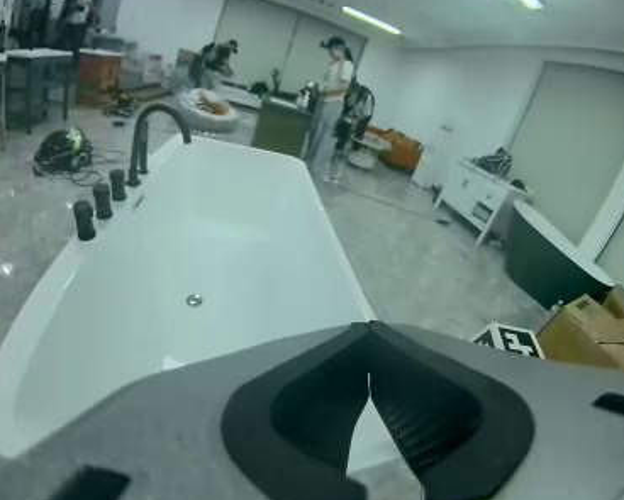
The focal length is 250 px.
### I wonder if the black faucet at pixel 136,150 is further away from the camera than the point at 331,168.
nope

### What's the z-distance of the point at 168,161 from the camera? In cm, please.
100.8 centimeters

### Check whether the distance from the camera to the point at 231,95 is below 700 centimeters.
yep

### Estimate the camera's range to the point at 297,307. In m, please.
0.997 meters

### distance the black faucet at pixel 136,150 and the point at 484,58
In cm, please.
478.5 centimeters

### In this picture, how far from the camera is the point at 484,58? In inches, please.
110.6 inches

